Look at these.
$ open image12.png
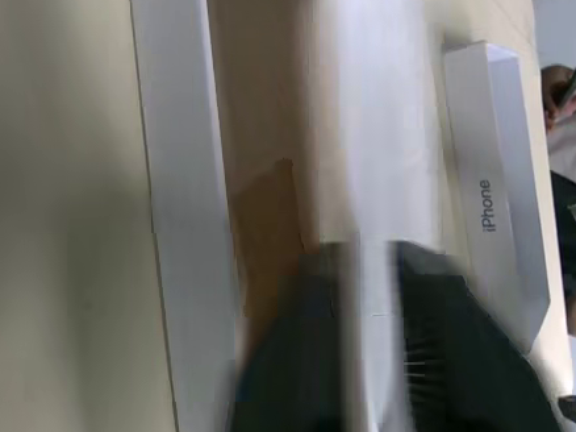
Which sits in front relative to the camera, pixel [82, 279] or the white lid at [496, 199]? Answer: pixel [82, 279]
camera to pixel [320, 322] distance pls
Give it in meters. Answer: 0.072 meters
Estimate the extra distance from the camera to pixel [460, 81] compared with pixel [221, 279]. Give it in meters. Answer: 0.191 meters
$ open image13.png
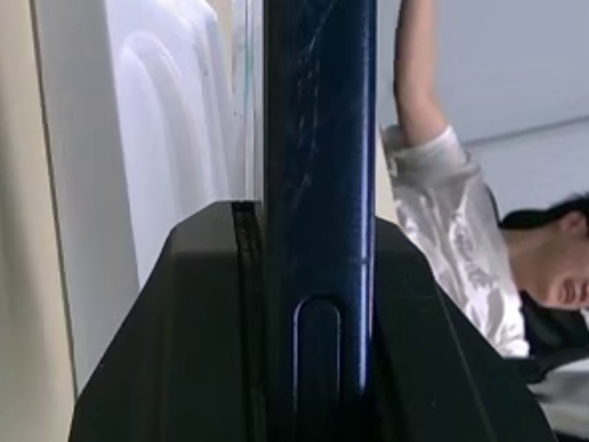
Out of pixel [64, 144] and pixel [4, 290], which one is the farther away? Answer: pixel [64, 144]
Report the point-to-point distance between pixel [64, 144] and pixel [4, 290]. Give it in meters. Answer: 0.048 meters
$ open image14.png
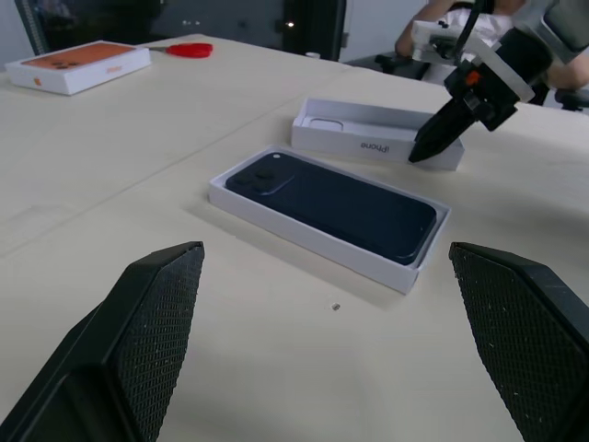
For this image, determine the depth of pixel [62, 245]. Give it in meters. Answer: 0.251 meters
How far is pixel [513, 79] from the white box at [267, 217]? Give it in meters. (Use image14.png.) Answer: 0.236 meters
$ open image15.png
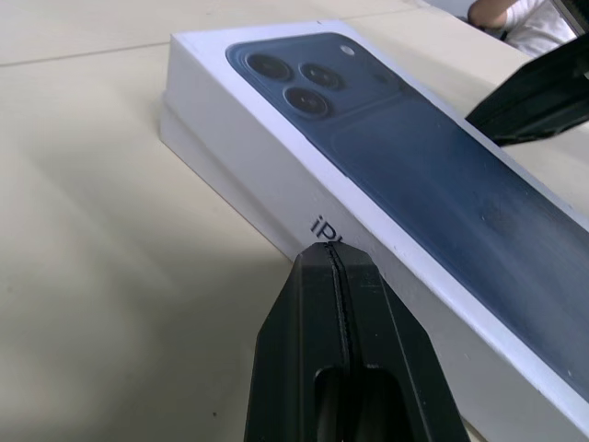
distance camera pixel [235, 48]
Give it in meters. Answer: 0.119 meters
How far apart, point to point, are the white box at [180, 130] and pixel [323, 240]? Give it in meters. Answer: 0.070 meters
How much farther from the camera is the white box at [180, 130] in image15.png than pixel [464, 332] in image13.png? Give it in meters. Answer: 0.057 meters
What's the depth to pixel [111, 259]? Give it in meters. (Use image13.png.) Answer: 0.207 meters
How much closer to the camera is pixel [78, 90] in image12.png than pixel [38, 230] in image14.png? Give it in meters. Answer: 0.153 meters
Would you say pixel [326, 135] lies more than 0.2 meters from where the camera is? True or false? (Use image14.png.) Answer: true
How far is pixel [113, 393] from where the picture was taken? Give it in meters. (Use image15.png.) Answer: 0.087 meters
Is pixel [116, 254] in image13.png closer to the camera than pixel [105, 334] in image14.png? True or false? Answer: false
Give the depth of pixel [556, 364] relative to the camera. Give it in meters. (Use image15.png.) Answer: 0.084 meters
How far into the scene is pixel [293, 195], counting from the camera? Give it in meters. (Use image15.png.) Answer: 0.103 meters
